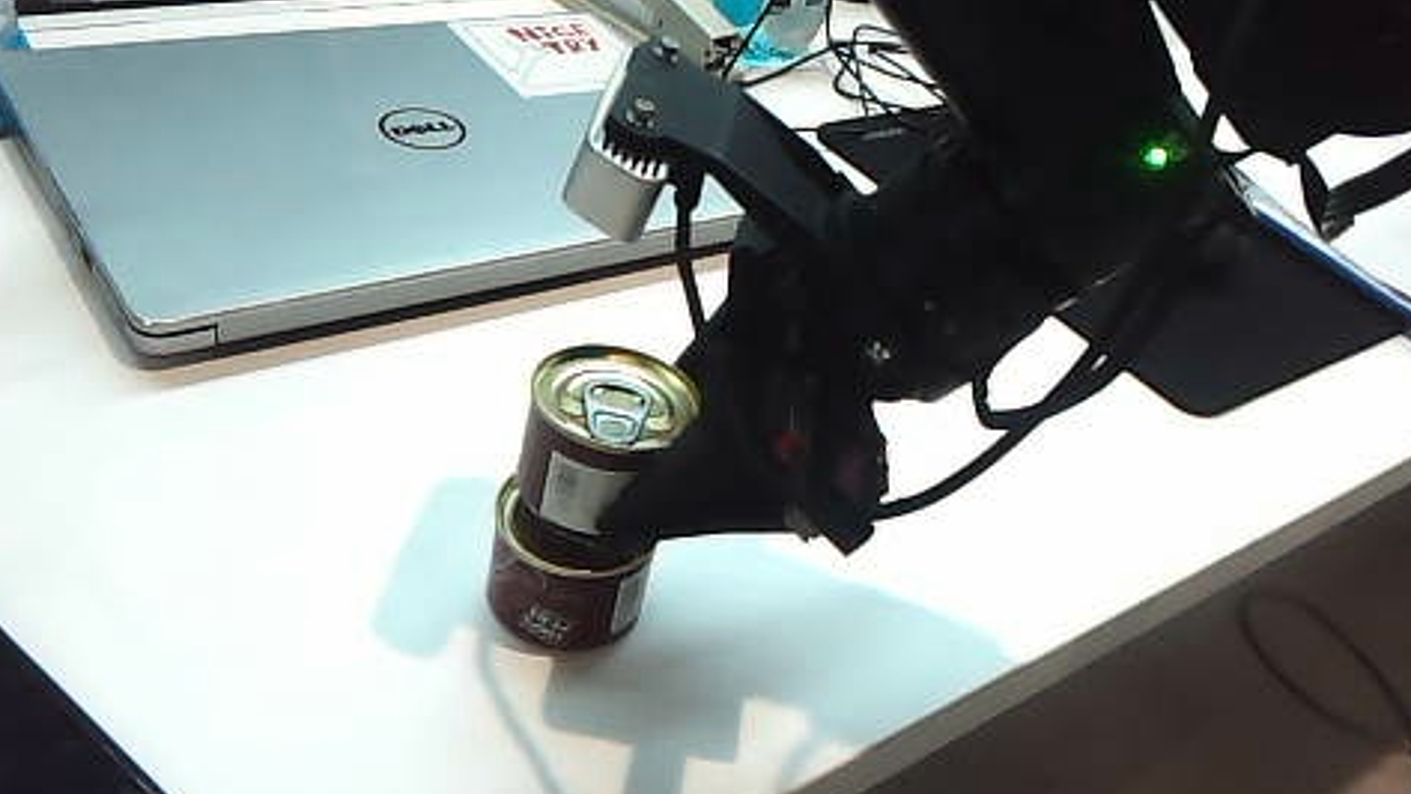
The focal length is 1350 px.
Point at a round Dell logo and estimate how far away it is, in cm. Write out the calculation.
Location: (419, 126)
Edges: (380, 128), (463, 128)
Size in the image = 463 − 380 = 83 px
True size ≈ 3.9 cm
Distance = focal length × true size ÷ size in the image = 1350 × 3.9 ÷ 83 = 63.4 cm
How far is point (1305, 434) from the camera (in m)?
0.632
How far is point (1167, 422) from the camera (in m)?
0.616
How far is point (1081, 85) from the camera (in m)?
0.327
